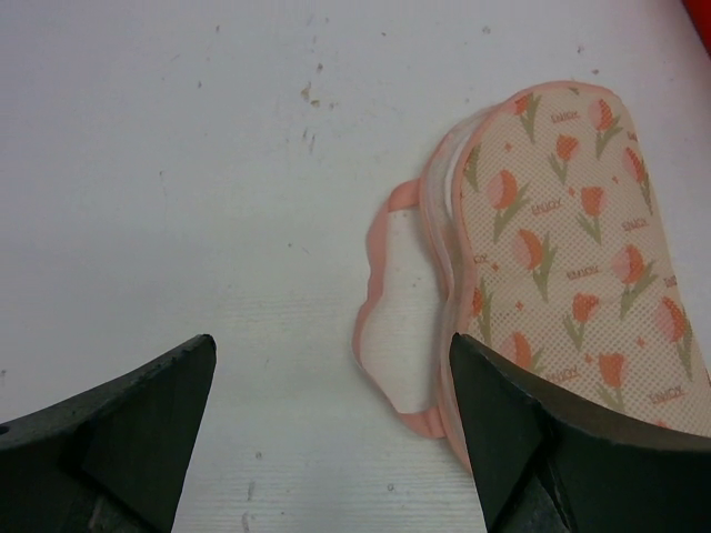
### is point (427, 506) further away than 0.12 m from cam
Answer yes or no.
yes

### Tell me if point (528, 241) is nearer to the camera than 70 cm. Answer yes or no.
yes

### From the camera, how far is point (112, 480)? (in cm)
8.4 cm

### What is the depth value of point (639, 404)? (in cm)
27.8 cm

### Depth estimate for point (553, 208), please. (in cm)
31.2 cm

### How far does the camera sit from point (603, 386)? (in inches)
11.2 in

